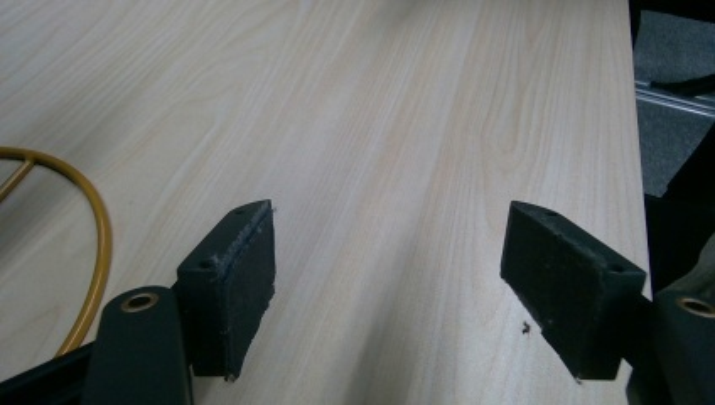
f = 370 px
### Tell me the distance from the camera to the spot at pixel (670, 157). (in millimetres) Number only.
1048

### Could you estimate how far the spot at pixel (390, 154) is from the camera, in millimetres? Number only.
192

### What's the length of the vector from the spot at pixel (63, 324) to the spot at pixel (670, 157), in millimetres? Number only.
1380

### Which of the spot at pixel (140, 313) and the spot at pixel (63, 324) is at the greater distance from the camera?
spot at pixel (63, 324)

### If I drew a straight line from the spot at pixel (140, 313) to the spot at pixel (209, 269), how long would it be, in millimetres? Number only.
13

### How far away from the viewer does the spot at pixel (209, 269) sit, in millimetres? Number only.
67

